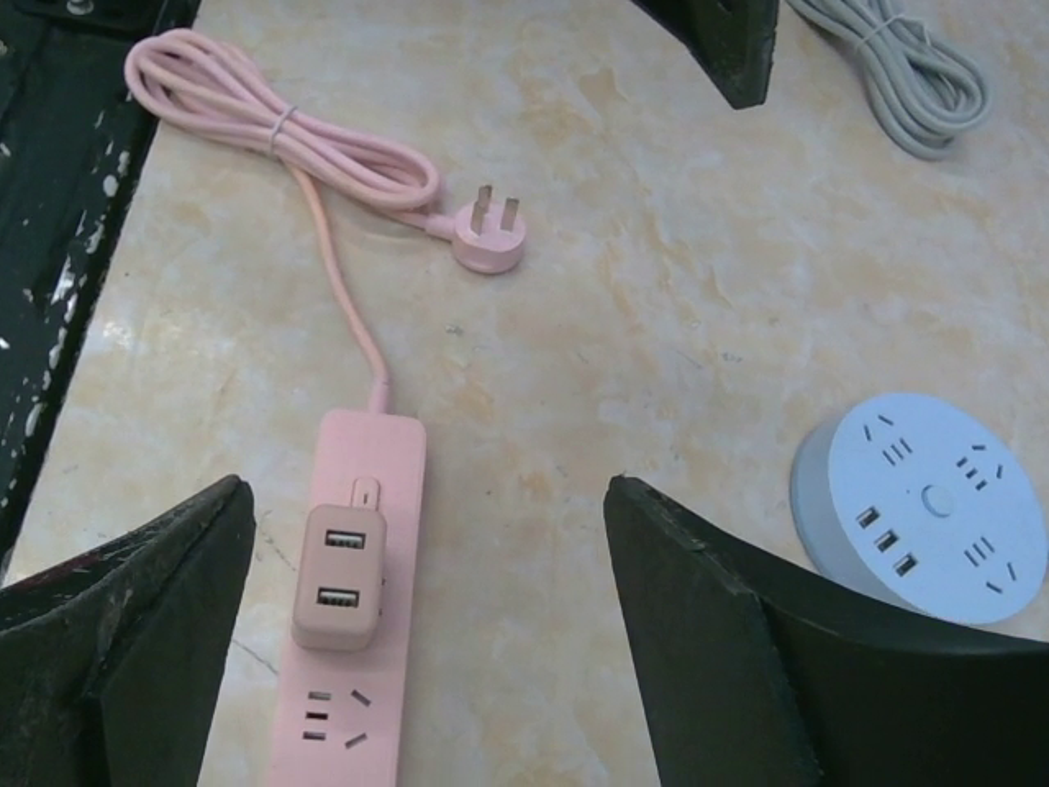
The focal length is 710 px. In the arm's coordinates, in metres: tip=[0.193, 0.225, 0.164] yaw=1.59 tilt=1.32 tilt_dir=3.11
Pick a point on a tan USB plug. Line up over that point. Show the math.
Tan USB plug: pixel (343, 540)
Where the gripper would land: (389, 575)
Offset right in the image ≈ -0.015 m
Offset up in the image ≈ 0.010 m
Image right, in the arm's axes = (cos(yaw), sin(yaw)) = (cos(1.59), sin(1.59)) = (-0.019, 1.000)
Image up, in the arm's axes = (-sin(yaw), cos(yaw)) = (-1.000, -0.019)
Move = offset right · image right + offset up · image up = -0.015 · (-0.019, 1.000) + 0.010 · (-1.000, -0.019) = (-0.010, -0.015) m
Goal = tip + move = (0.193, 0.225) + (-0.010, -0.015) = (0.183, 0.210) m
Distance to move = √((-0.010)² + (-0.015)²) = 0.018 m
Already lined up (within 0.02 m)? 0.018 < 0.02, so yes
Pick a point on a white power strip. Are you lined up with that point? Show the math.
White power strip: pixel (913, 495)
Where the gripper would land: (389, 575)
Offset right in the image ≈ 0.238 m
Offset up in the image ≈ 0.050 m
Image right, in the arm's axes = (cos(yaw), sin(yaw)) = (cos(1.59), sin(1.59)) = (-0.019, 1.000)
Image up, in the arm's axes = (-sin(yaw), cos(yaw)) = (-1.000, -0.019)
Move = offset right · image right + offset up · image up = 0.238 · (-0.019, 1.000) + 0.050 · (-1.000, -0.019) = (-0.055, 0.237) m
Goal = tip + move = (0.193, 0.225) + (-0.055, 0.237) = (0.138, 0.462) m
Distance to move = √((-0.055)² + 0.237²) = 0.243 m
Lined up (within 0.02 m)? 0.243 ≥ 0.02, so no
